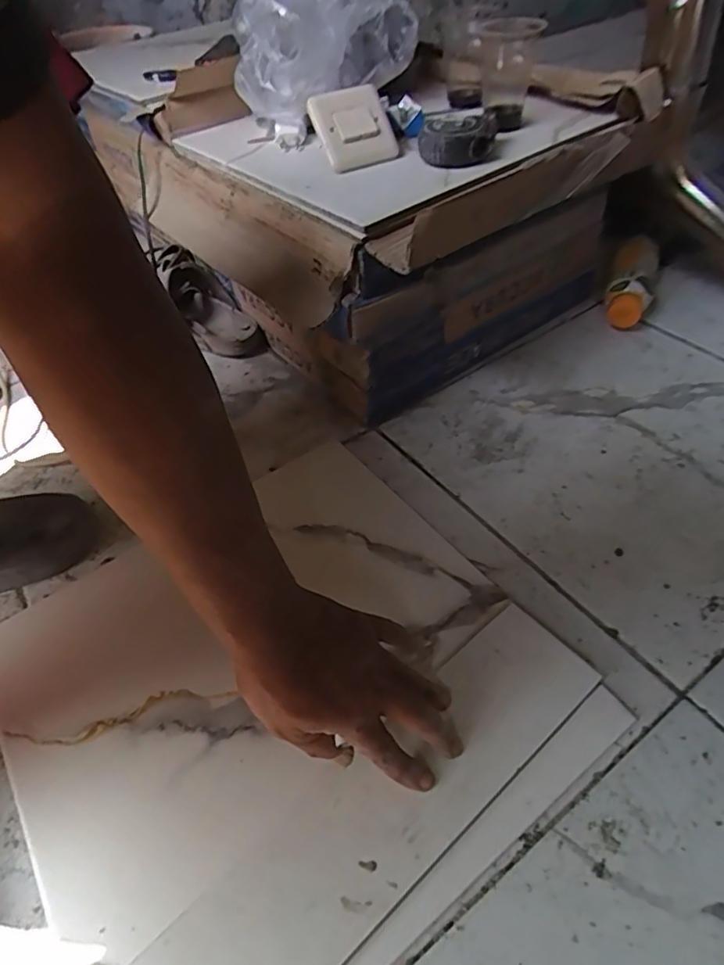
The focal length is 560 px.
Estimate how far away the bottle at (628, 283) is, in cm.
79.0
